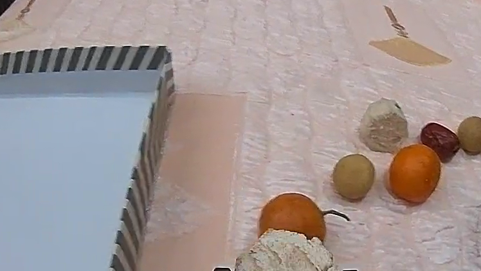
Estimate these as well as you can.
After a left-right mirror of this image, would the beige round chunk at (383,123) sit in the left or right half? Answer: left
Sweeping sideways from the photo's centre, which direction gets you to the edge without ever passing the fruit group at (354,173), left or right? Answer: left
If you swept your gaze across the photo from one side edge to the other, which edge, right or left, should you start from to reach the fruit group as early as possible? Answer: right
